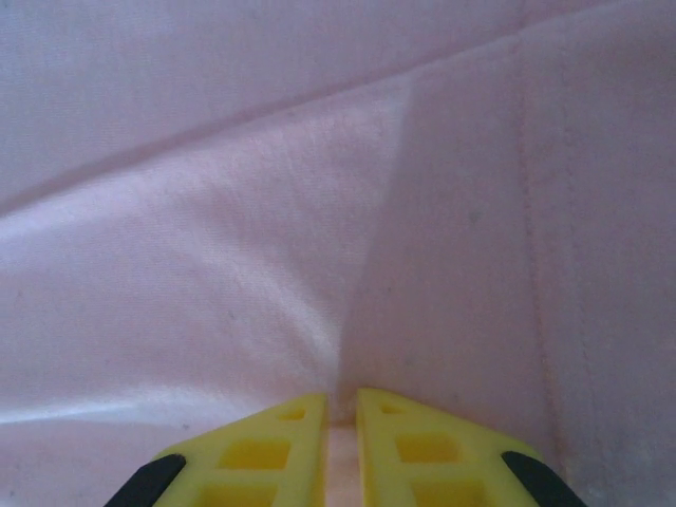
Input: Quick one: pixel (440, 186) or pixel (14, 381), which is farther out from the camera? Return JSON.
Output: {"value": "pixel (14, 381)"}
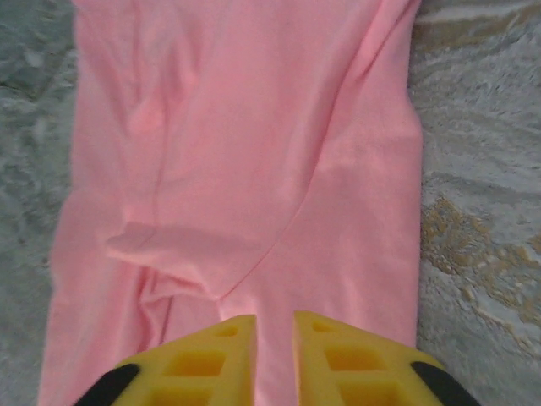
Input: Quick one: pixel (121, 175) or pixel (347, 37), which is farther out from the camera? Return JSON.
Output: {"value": "pixel (121, 175)"}
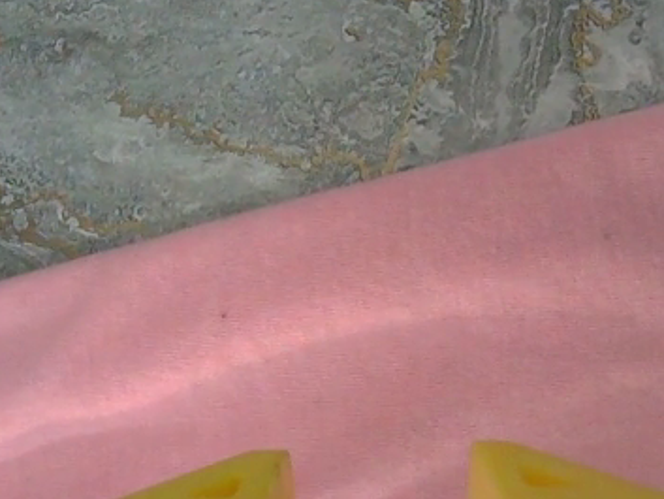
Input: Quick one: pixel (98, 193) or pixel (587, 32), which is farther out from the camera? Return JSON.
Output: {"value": "pixel (98, 193)"}
